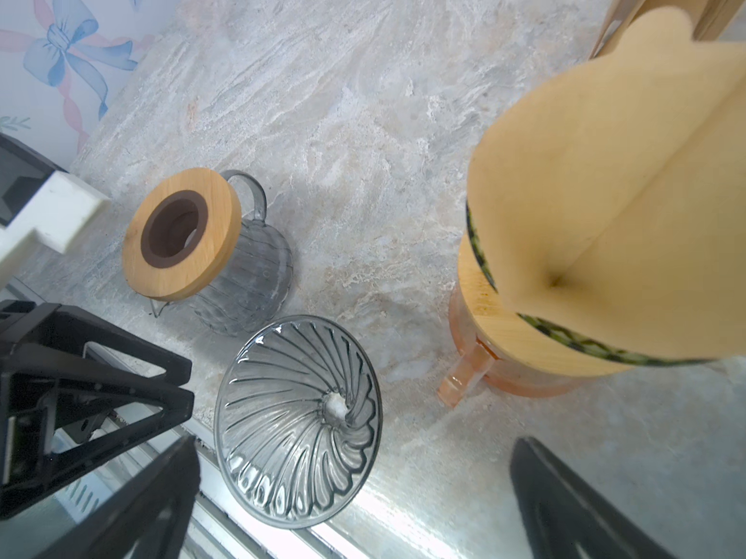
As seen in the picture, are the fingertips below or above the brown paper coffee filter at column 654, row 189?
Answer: Below.
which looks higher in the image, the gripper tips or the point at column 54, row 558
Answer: The gripper tips.
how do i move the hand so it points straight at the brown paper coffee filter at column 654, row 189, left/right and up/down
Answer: 11 cm to the right and 6 cm up.
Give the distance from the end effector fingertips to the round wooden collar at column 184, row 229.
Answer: Roughly 22 cm.
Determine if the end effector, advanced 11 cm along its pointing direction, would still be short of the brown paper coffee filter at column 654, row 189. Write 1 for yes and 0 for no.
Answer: 0
